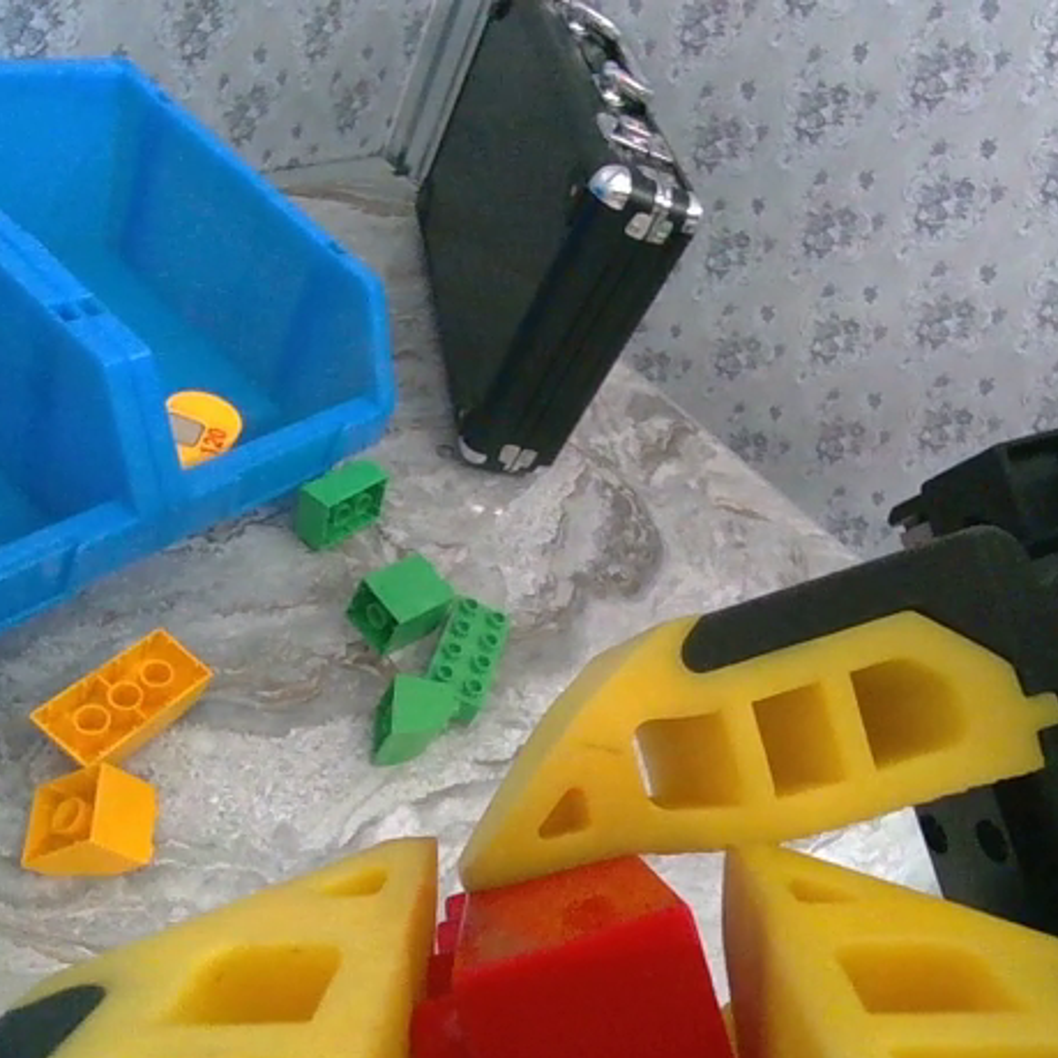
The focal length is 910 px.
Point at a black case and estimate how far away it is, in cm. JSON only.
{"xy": [556, 206], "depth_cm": 48.2}
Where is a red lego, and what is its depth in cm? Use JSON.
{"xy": [577, 1003], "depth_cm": 6.6}
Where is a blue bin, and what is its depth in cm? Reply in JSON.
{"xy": [8, 473], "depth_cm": 42.2}
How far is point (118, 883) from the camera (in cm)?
34.0
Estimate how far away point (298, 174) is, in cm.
74.5
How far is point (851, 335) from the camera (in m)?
0.736
